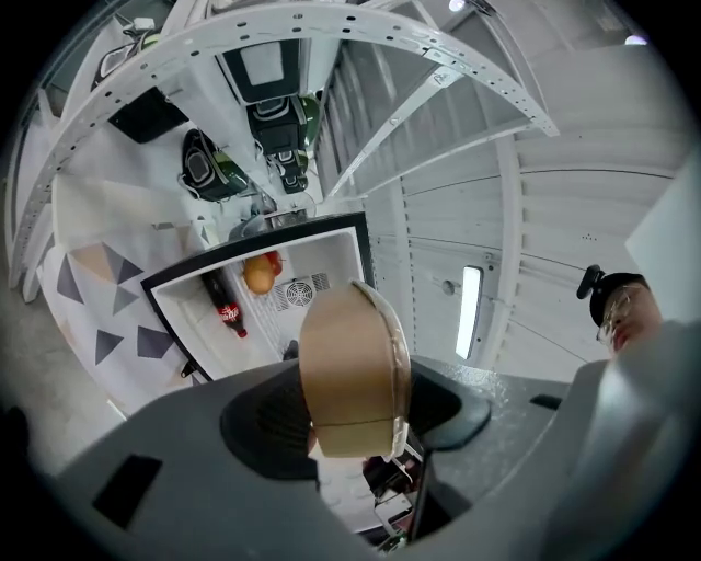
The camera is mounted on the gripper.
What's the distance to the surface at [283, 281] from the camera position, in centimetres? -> Approximately 47.7cm.
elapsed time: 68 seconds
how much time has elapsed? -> 68 seconds
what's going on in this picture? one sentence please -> a fisheye view from a gripper shows it holding a brown and tan item near a white box with a black rim that has a cola bottle and some round fruit inside, while a person in a black cap and glasses is at the right.
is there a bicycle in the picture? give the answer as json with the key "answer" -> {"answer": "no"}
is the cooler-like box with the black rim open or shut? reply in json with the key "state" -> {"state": "open"}
